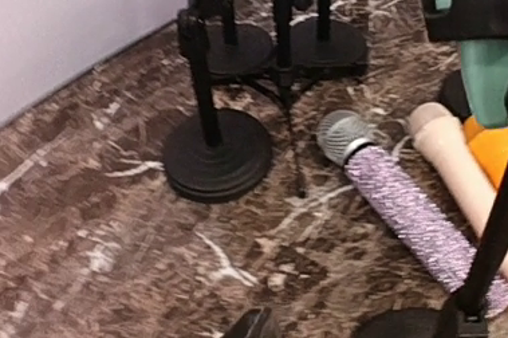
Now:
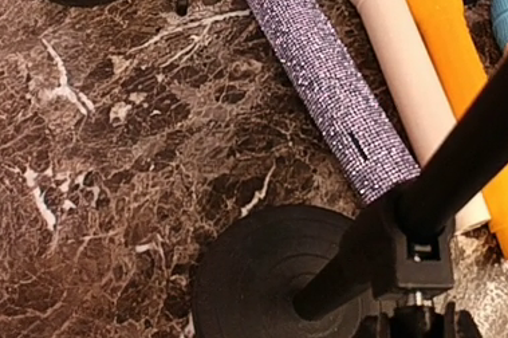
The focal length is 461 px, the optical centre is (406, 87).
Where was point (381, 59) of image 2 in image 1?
[460, 204]
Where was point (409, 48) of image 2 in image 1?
[480, 192]
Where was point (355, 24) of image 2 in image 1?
[435, 177]
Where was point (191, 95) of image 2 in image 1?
[326, 259]
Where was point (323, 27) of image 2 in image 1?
[416, 194]
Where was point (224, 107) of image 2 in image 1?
[353, 264]
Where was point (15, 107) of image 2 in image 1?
[193, 288]
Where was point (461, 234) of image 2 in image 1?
out of view
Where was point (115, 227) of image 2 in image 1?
out of view
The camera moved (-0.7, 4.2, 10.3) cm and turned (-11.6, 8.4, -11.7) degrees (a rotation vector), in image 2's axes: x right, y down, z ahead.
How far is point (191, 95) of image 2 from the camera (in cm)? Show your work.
In image 1: (326, 259)
Lens distortion: too large to triangulate
Estimated depth ~ 25.8 cm
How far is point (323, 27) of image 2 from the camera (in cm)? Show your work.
In image 1: (416, 194)
Lens distortion: small
Without the rotation = (416, 194) rotated by (11.6, -8.4, 11.7) degrees = (337, 93)
Parallax in y = 93 - 27 = 66 px
Pixels from centre = 93 - 87 = 6 px
Depth = (focal length * move down - pixels from centre * move ahead) / parallax = (461 * 4.2 - 6 * 10.3) / 66 = (1936.2 - 61.8) / 66 = 1874.4 / 66 = 28.4 cm
